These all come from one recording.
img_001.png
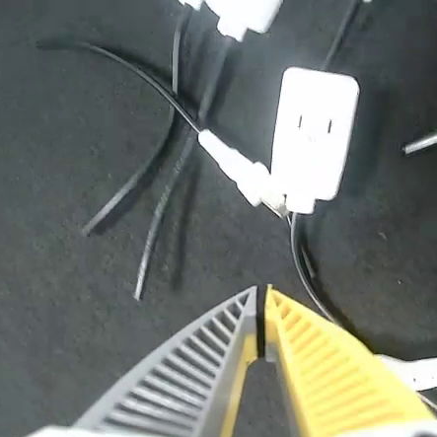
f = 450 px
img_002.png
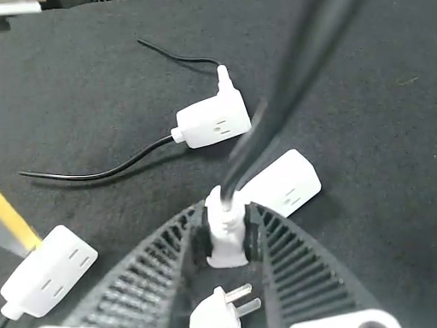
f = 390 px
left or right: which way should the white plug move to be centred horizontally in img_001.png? Left
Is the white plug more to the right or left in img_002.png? Left
